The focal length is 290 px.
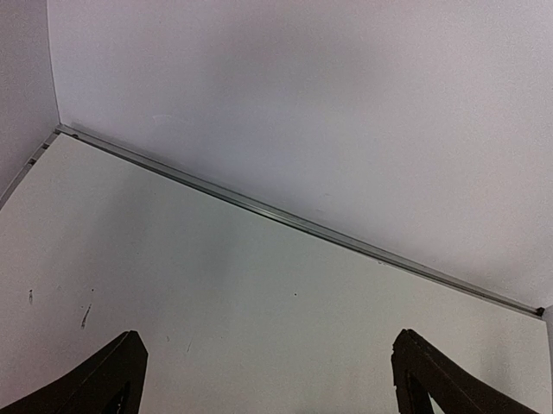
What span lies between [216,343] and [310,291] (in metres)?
0.125

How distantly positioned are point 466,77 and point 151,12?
0.939 feet

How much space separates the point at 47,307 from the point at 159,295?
117mm

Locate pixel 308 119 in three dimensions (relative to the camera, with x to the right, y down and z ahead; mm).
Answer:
(40, -82, 280)

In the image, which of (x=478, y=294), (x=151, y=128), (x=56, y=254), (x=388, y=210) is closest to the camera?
(x=56, y=254)

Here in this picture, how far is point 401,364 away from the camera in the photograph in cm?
8.5

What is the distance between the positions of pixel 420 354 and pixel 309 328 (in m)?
0.249

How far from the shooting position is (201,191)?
351 millimetres

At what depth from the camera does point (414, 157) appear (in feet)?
0.941

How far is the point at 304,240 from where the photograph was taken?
366mm

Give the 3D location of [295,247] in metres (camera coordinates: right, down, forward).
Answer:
(0.032, 0.055, 0.355)

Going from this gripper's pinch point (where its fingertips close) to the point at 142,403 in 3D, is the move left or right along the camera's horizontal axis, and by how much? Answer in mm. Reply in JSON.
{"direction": "left", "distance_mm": 113}

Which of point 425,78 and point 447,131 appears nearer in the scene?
point 425,78

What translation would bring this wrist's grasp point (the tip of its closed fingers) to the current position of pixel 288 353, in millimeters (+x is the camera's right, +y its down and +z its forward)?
(21, 104, 187)

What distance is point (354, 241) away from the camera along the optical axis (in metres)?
0.409

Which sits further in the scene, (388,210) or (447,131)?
(388,210)

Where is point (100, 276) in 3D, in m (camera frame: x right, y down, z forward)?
(-0.167, 0.073, 0.254)

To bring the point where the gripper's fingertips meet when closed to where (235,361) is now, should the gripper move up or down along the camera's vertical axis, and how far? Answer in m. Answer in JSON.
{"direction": "down", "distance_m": 0.103}

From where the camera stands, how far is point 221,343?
0.863ft

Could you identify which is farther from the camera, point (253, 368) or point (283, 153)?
point (283, 153)

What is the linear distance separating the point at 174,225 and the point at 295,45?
0.222 metres

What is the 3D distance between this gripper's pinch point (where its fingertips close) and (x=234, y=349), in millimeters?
197

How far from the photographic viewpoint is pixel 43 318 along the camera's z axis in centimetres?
20.8

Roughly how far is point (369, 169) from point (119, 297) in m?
0.294

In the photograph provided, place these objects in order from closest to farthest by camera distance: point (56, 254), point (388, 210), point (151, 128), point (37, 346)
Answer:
1. point (37, 346)
2. point (56, 254)
3. point (151, 128)
4. point (388, 210)

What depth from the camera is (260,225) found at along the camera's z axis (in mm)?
354

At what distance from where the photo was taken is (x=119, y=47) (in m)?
0.244
